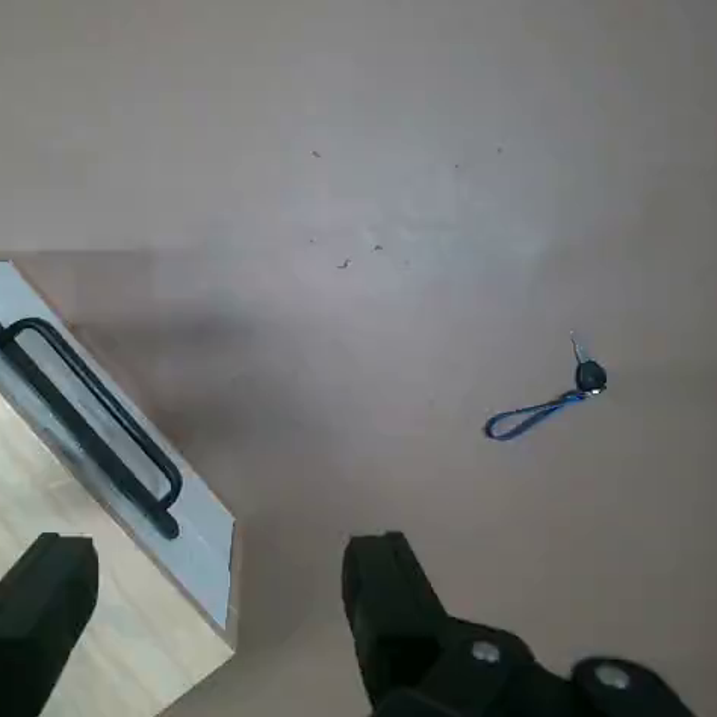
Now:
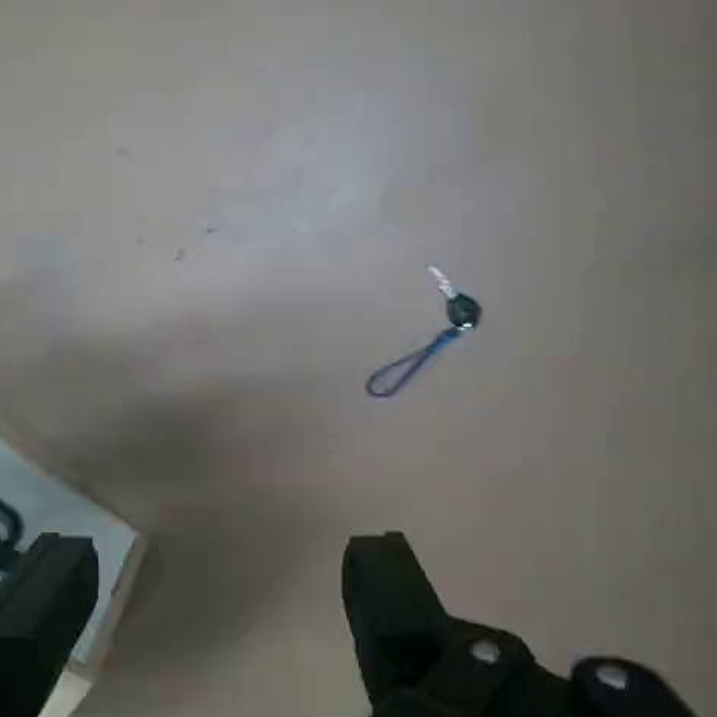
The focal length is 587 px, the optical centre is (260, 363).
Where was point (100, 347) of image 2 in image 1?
[245, 332]
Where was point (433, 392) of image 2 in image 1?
[544, 446]
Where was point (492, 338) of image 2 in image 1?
[610, 408]
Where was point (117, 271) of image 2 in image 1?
[281, 265]
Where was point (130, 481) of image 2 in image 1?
[238, 467]
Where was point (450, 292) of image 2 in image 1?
[581, 357]
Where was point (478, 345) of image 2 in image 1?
[596, 412]
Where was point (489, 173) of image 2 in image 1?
[646, 256]
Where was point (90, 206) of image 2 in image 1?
[272, 198]
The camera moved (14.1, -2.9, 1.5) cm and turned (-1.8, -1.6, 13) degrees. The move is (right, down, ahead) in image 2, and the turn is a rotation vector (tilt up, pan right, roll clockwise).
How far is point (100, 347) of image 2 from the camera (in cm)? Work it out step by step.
In image 1: (245, 332)
Lens distortion: small
With the camera's turn undone = (245, 332) rotated by (1.8, 1.6, -13) degrees = (253, 316)
Parallax in x = 253 - 100 = 153 px
Pixels from centre = 253 - 260 = -7 px
Depth = (focal length × move right - pixels from centre × move ahead) / parallax = (587 × 14.1 - (-7) × 1.5) / 153 = (8276.7 - (-10.5)) / 153 = 8287.2 / 153 = 54.2 cm
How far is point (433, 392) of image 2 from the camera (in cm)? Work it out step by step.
In image 1: (544, 446)
Lens distortion: small
With the camera's turn undone = (544, 446) rotated by (1.8, 1.6, -13) degrees = (573, 360)
Parallax in x = 573 - 433 = 140 px
Pixels from centre = 573 - 260 = 313 px
Depth = (focal length × move right - pixels from centre × move ahead) / parallax = (587 × 14.1 - 313 × 1.5) / 140 = (8276.7 - 469.5) / 140 = 7807.2 / 140 = 55.8 cm
